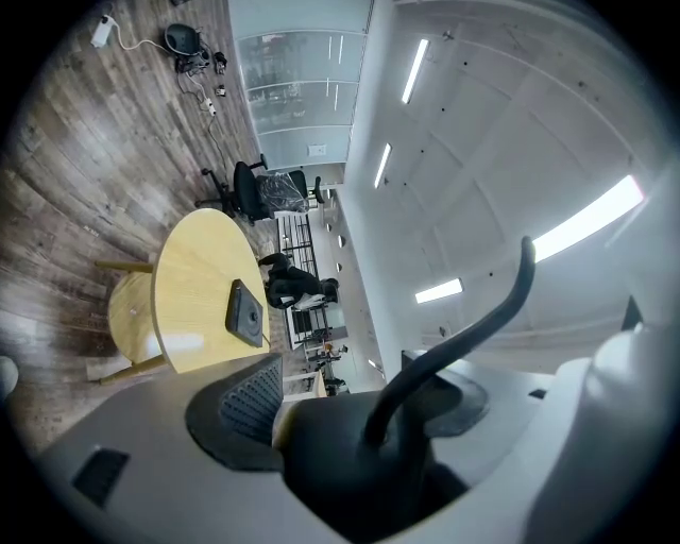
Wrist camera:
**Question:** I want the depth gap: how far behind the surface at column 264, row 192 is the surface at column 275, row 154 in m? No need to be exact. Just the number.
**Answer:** 2.0

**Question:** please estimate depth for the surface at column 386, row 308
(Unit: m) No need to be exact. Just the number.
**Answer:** 4.2

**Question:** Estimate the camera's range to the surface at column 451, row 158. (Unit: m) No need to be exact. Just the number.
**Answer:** 2.4

